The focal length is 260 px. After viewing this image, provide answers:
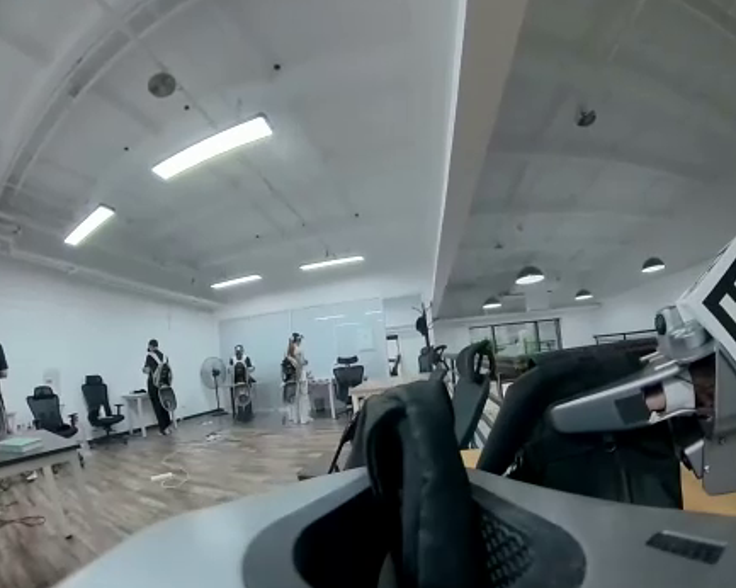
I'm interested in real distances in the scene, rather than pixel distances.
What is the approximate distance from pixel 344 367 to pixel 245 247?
3562 millimetres

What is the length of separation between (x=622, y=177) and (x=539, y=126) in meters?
2.24

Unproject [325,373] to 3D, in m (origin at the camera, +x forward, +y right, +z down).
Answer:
(5.491, -0.968, 1.707)

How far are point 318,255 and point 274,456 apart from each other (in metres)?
4.45

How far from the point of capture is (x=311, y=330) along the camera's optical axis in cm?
574.1

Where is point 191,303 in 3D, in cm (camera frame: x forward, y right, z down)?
(576.1, -422.2, 9.8)

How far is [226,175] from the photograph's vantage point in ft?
11.49

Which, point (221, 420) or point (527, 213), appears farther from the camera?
point (221, 420)

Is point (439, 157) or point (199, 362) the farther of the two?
point (199, 362)

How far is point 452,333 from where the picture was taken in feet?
18.12

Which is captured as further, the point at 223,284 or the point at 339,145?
the point at 223,284

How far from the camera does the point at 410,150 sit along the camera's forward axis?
131.30 inches

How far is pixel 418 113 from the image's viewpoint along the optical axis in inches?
107.10

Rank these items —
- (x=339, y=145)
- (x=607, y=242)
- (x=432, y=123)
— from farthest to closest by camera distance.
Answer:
(x=607, y=242) > (x=339, y=145) > (x=432, y=123)

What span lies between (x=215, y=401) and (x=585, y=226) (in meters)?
9.63

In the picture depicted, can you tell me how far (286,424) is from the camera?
4.46 meters

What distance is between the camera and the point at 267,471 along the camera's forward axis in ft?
7.56

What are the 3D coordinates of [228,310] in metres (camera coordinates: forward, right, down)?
(6.183, -3.453, 0.315)

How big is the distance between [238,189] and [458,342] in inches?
201.27

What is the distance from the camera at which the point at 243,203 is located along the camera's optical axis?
13.793 ft

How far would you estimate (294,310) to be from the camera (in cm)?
589.3

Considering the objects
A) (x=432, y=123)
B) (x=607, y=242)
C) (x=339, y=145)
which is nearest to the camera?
(x=432, y=123)

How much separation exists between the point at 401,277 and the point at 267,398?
13.670 ft
